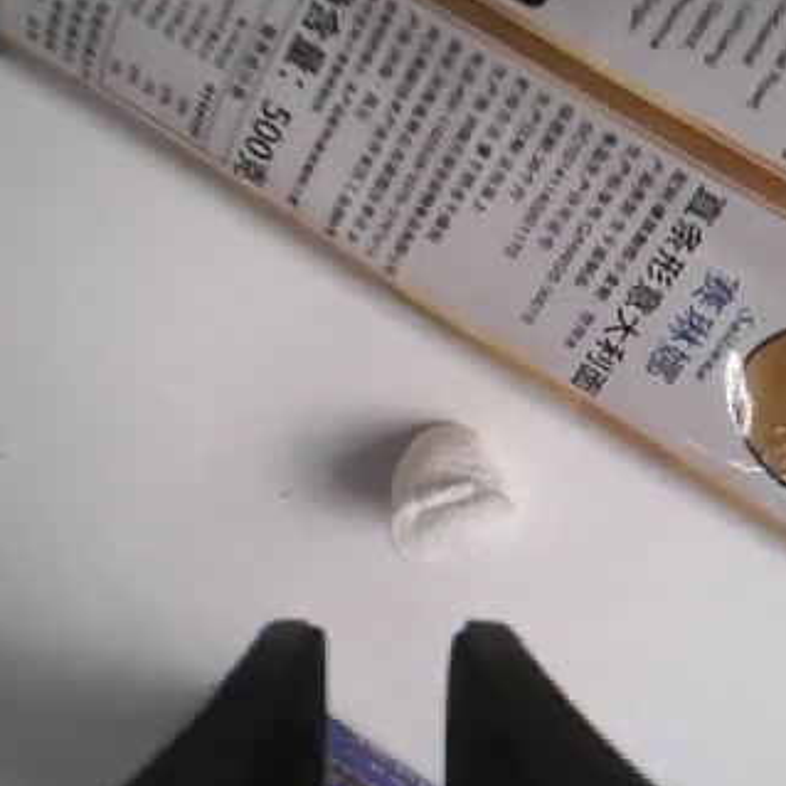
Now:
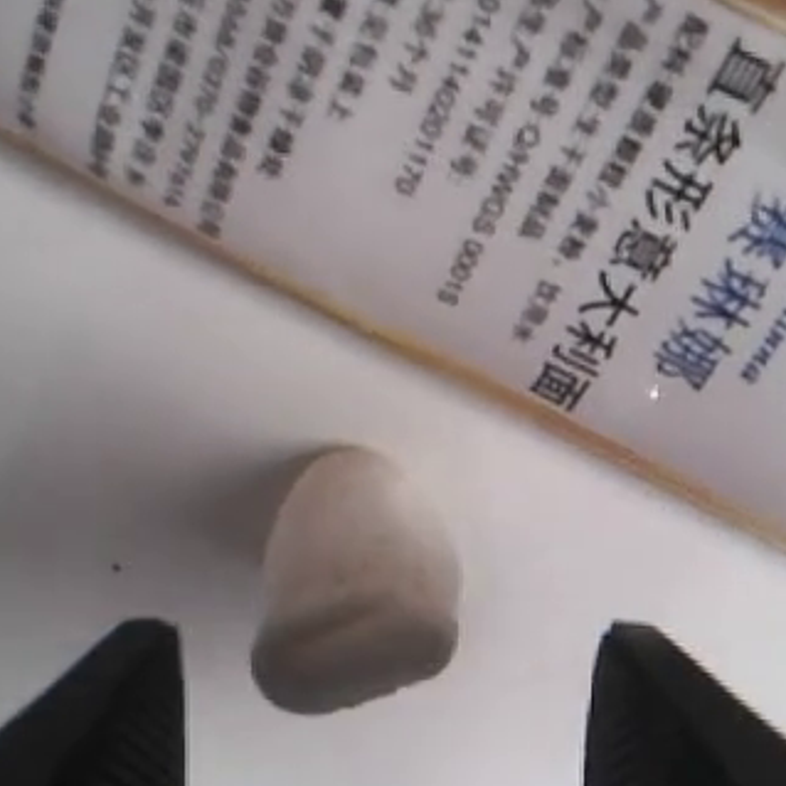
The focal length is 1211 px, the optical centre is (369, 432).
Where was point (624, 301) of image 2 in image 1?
[631, 327]
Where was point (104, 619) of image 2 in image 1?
[277, 529]
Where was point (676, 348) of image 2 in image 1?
[659, 357]
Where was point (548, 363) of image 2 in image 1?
[583, 363]
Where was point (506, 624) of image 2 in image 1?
[542, 548]
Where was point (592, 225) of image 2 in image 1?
[616, 281]
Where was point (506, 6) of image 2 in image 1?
[579, 158]
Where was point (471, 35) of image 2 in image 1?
[558, 172]
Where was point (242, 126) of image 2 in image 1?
[421, 212]
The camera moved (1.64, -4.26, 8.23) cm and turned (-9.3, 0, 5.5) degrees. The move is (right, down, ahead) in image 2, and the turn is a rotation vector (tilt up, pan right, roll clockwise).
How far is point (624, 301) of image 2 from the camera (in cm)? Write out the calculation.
In image 1: (631, 327)
Lens distortion: small
Corrected for the turn = (631, 327) rotated by (9.3, 0, -5.5) degrees = (618, 99)
Shift in y = 99 - 301 = -202 px
Pixels from centre = 99 - 432 = -333 px
Depth = (focal length * move down - pixels from centre * move ahead) / shift = (1211 * (-4.26) - (-333) * 8.23) / (-202) = (-5158.86 - (-2740.59)) / (-202) = -2418.27 / (-202) = 12.0 cm
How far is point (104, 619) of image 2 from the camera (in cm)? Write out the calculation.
In image 1: (277, 529)
Lens distortion: small
Corrected for the turn = (277, 529) rotated by (9.3, 0, -5.5) degrees = (277, 341)
Shift in y = 341 - 619 = -278 px
Pixels from centre = 341 - 432 = -91 px
Depth = (focal length * move down - pixels from centre * move ahead) / shift = (1211 * (-4.26) - (-91) * 8.23) / (-278) = (-5158.86 - (-748.93)) / (-278) = -4409.93 / (-278) = 15.9 cm
